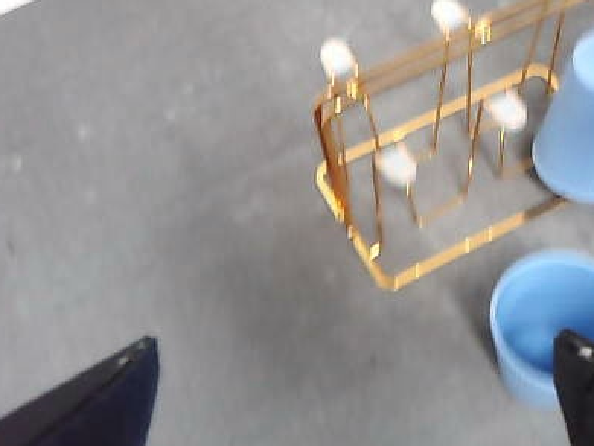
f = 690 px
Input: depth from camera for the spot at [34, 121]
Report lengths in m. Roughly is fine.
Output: 0.68 metres
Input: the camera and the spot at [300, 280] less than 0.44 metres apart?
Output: No
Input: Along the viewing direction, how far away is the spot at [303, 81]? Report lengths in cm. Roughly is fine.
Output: 65 centimetres
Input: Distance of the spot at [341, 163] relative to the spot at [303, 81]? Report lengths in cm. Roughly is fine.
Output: 17 centimetres
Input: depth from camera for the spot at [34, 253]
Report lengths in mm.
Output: 610 millimetres
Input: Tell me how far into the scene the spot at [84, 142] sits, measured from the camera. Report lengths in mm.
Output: 659 millimetres
